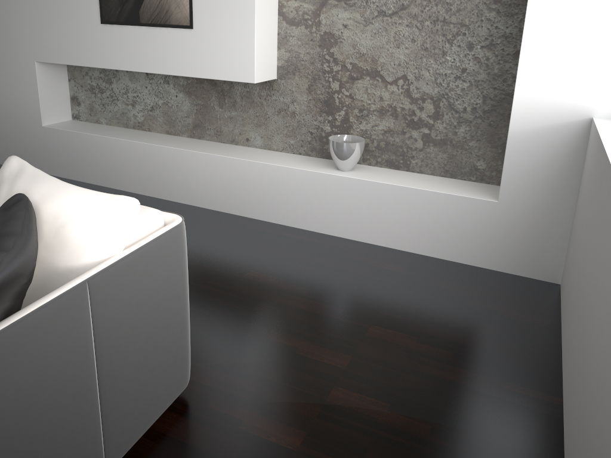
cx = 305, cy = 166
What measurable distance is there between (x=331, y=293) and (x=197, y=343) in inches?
27.8

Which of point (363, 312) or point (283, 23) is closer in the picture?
point (363, 312)

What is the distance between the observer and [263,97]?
3464 mm

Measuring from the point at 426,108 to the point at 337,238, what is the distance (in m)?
0.92

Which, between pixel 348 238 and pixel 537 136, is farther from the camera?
pixel 348 238

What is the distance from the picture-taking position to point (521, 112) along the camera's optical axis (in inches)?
101

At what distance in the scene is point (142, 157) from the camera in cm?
366

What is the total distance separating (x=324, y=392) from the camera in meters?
1.88

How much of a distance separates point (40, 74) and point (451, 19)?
2969mm

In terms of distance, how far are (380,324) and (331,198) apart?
3.22 feet

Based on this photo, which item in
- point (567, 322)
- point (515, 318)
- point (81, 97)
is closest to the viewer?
point (567, 322)

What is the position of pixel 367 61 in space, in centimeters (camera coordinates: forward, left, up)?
(311, -37, 62)

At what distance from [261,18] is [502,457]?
2462 mm

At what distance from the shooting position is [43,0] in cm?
368

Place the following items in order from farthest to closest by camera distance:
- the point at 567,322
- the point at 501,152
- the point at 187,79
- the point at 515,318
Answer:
the point at 187,79 > the point at 501,152 > the point at 515,318 > the point at 567,322

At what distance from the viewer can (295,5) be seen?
10.5ft

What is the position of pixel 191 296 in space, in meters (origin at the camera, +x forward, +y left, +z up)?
(2.46, 0.53, -0.61)

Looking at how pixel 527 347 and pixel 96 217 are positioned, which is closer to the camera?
pixel 96 217

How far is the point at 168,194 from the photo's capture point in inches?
143

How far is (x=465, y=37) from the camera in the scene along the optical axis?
2.85m

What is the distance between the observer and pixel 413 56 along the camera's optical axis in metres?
2.99

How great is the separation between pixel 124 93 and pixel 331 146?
180 cm

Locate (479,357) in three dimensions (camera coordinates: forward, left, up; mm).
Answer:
(2094, -693, -764)
